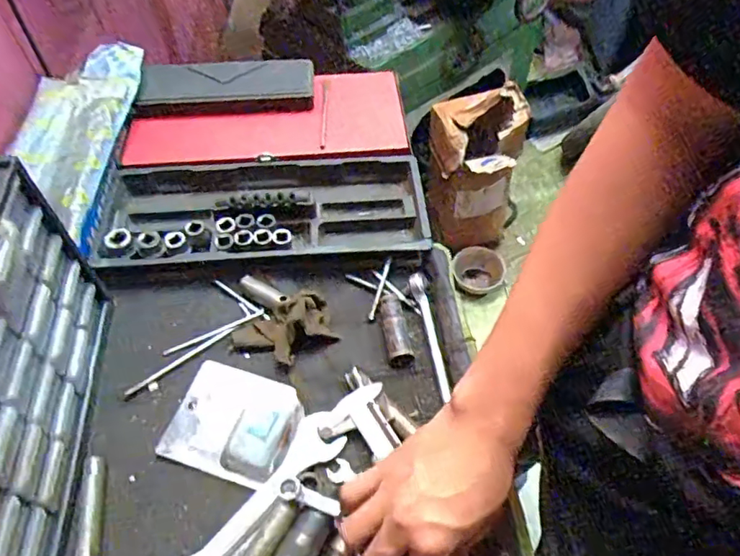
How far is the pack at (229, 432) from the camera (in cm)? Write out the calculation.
Edge pixels: (180, 404), (290, 443)
True span ≈ 11.3 cm
Span in the image = √((290 - 180)² + (443 - 404)²) = 117 px
Focal length ≈ 550 px
Distance = focal length × true span / span in the image = 550 × 11.3 / 117 = 53.1 cm
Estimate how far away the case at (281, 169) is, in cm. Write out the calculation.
Edge pixels: (94, 222), (426, 204)
True span ≈ 43.7 cm
Span in the image = √((426 - 94)² + (222 - 204)²) = 332 px
Distance = focal length × true span / span in the image = 550 × 43.7 / 332 = 72.4 cm
